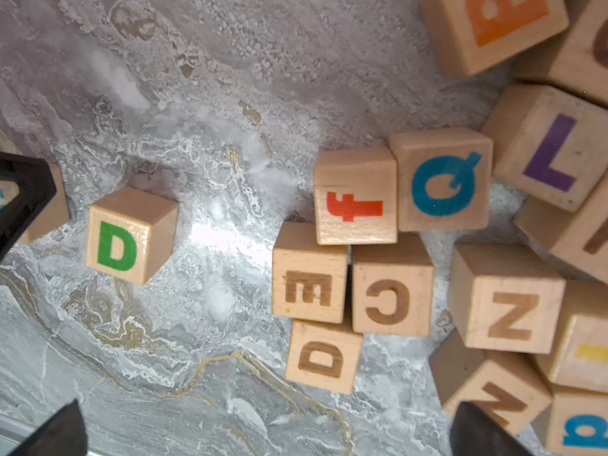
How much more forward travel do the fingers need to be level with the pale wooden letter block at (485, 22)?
6.3 cm
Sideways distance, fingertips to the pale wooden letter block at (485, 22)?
right 6.6 cm
